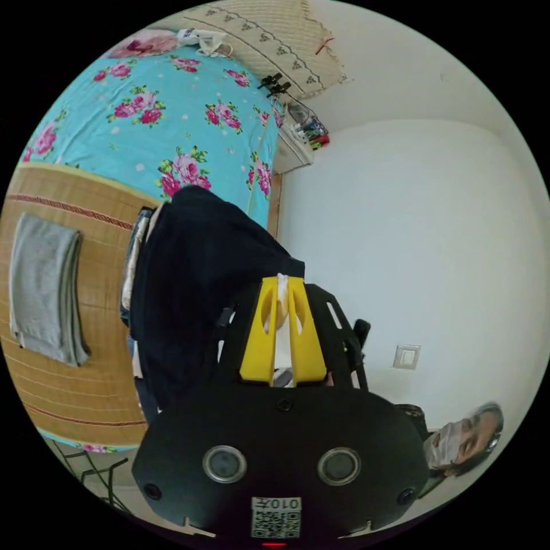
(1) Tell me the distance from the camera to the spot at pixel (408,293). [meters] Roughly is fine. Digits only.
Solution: 0.76
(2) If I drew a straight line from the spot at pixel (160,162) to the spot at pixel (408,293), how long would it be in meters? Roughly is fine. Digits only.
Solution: 1.27
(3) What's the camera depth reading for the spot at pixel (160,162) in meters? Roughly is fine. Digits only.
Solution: 0.31
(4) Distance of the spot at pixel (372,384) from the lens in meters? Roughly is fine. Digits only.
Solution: 0.79
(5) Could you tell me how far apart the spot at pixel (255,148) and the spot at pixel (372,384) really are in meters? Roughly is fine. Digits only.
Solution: 1.48
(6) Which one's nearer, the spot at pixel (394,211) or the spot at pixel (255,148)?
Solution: spot at pixel (255,148)
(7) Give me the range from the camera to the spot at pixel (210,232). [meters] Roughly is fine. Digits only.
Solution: 0.16
